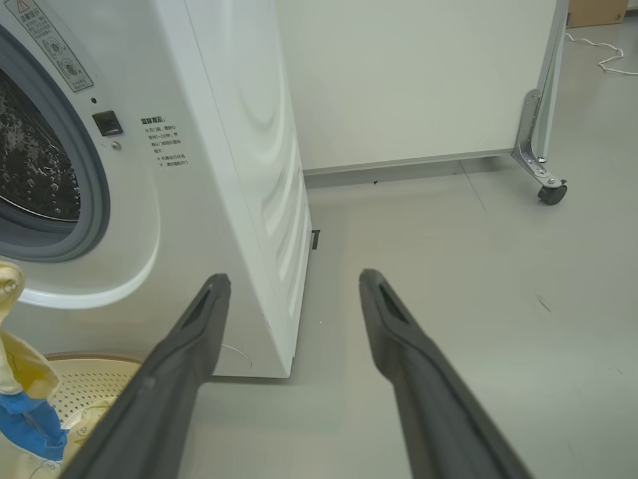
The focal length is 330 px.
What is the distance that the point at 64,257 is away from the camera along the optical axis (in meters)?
0.42

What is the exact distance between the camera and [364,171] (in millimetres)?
1104

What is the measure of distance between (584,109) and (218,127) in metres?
1.47

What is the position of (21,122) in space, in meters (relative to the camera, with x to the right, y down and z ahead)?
(-0.436, -0.173, 0.435)

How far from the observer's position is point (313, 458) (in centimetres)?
47.4

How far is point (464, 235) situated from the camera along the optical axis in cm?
81.1

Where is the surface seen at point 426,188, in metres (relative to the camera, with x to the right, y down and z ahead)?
(0.314, -0.148, 0.981)

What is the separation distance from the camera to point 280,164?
21.45 inches

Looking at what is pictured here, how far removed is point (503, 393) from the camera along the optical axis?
20.60 inches

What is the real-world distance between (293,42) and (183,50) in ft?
2.02

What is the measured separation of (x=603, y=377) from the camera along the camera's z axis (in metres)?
0.53

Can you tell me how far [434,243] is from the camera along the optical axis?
2.639 ft

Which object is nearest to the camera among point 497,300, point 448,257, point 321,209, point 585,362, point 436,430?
point 436,430

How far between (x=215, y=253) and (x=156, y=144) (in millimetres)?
134

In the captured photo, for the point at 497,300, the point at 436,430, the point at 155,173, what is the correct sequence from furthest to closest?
the point at 497,300
the point at 155,173
the point at 436,430

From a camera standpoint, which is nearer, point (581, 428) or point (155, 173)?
point (155, 173)

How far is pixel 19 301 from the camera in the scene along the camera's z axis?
46.6cm

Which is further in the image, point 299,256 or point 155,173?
point 299,256

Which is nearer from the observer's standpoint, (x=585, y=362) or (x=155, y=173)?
(x=155, y=173)

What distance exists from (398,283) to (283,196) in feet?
1.08

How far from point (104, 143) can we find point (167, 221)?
98mm

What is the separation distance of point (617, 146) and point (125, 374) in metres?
1.42

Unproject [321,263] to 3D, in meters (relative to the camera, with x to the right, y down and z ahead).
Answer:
(0.004, 0.059, 0.788)
